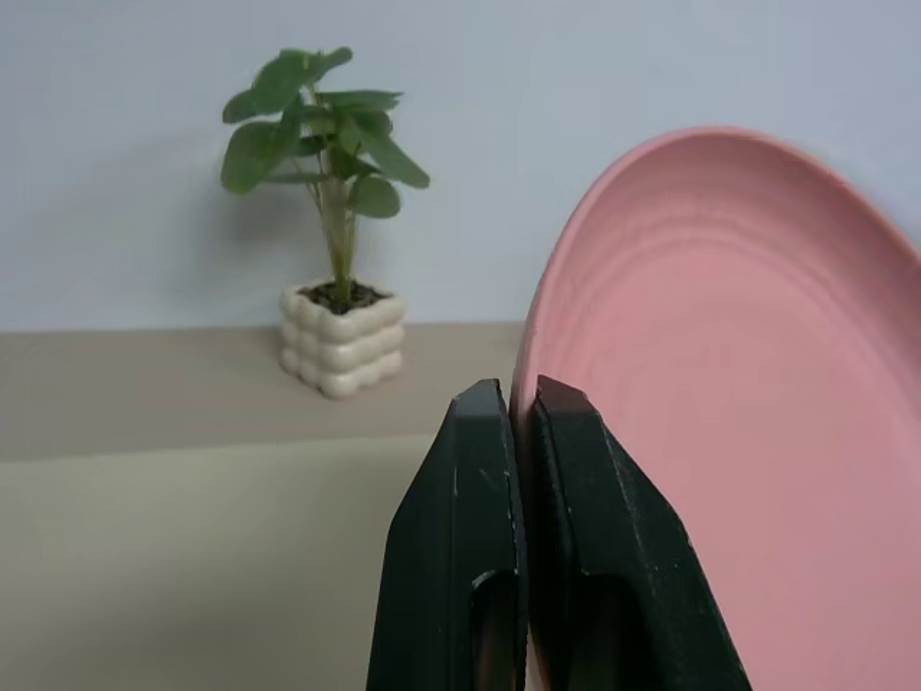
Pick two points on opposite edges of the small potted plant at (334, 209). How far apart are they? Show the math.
Physical size ≈ 28.6 cm
Edges: (282, 51), (389, 375)
Apparent size = √((389 - 282)² + (375 - 51)²) = 341 px
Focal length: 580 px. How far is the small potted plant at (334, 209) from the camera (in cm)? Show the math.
Distance = focal length × physical size / apparent size = 580 × 28.6 / 341 = 48.6 cm
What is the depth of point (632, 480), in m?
0.069
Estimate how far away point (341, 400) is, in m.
0.513
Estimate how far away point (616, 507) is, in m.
0.065
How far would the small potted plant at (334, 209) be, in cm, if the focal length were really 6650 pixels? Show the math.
Distance = focal length × physical size / apparent size = 6650 × 28.6 / 341 = 557.7 cm
